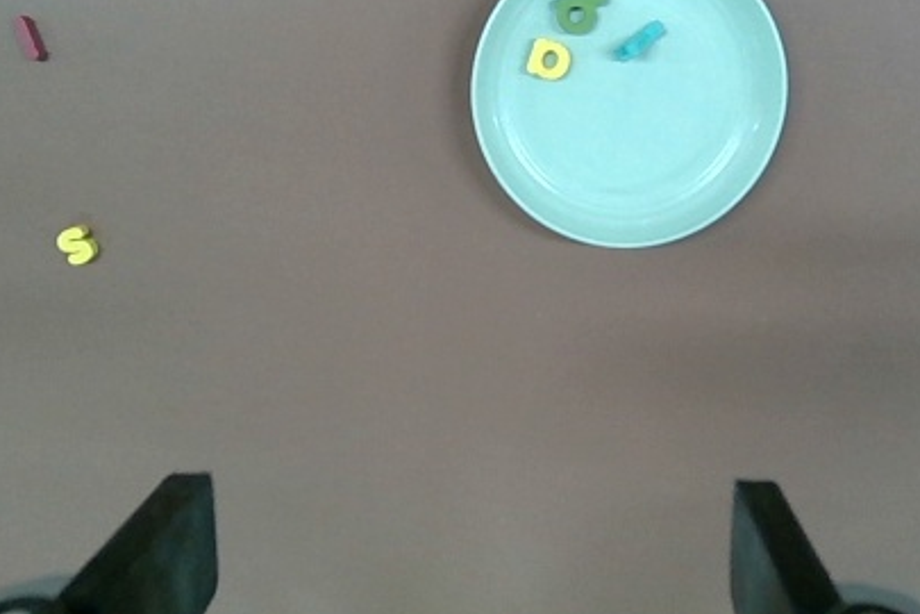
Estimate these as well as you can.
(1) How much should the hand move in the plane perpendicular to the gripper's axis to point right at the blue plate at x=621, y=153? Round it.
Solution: 3 inches right and 1 inch up should do it.
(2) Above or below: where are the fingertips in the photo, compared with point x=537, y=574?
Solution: The fingertips appear above point x=537, y=574 in the photo.
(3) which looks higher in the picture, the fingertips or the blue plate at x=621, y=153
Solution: In the picture, the blue plate at x=621, y=153 appears higher than the fingertips.
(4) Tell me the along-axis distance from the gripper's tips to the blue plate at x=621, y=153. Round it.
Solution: It's 17 inches.
